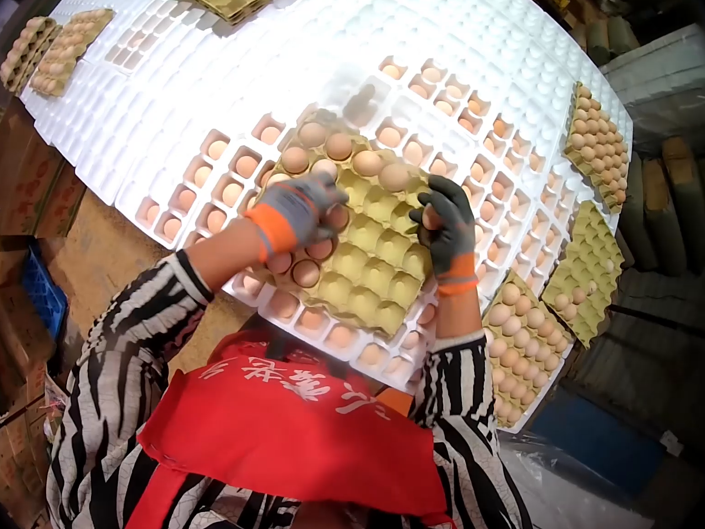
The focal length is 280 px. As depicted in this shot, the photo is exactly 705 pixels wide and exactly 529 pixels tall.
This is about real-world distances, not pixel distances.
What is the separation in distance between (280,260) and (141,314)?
0.735ft

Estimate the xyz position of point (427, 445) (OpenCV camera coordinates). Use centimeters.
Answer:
(8.0, 19.3, 24.6)

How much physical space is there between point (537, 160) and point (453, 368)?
0.508m

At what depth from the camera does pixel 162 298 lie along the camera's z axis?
24.1 cm

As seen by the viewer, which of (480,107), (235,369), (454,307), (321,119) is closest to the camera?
(235,369)

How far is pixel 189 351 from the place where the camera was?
1.265 metres

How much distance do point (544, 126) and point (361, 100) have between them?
463 millimetres

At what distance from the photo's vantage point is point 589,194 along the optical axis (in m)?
0.541

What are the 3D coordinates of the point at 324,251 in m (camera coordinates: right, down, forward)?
(-0.044, -0.020, 0.436)

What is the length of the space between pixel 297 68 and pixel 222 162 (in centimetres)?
23.0

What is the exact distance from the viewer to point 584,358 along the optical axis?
1708 millimetres

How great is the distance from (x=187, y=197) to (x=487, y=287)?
0.601 meters

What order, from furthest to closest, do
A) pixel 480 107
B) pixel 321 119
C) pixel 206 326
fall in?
pixel 206 326
pixel 480 107
pixel 321 119

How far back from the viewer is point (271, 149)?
437mm

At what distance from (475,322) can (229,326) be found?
3.989ft

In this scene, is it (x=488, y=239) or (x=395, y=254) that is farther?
(x=488, y=239)

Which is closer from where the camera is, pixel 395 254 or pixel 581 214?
pixel 395 254

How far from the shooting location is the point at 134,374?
0.622 feet

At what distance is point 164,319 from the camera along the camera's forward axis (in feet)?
0.794

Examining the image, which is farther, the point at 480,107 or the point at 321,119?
the point at 480,107

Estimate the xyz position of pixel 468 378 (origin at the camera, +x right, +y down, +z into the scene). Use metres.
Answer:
(0.149, 0.147, 0.320)

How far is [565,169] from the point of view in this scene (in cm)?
53.0

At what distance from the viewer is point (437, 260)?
0.359 m
